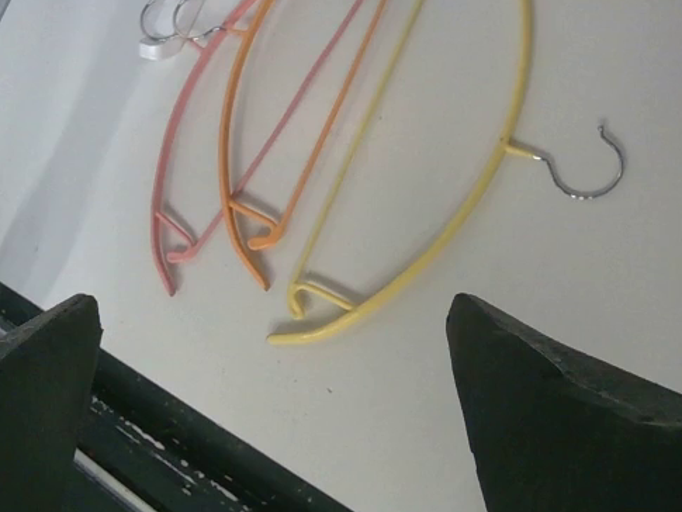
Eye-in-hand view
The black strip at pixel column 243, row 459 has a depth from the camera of forty-nine centimetres.
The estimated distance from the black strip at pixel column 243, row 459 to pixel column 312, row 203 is twenty-two centimetres.
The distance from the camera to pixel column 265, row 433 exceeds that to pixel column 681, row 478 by forty-two centimetres.
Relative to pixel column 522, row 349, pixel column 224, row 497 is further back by thirty-seven centimetres.
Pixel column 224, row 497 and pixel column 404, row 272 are twenty-three centimetres apart.
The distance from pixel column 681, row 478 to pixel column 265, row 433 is forty-four centimetres.
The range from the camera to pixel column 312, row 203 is fifty-one centimetres.
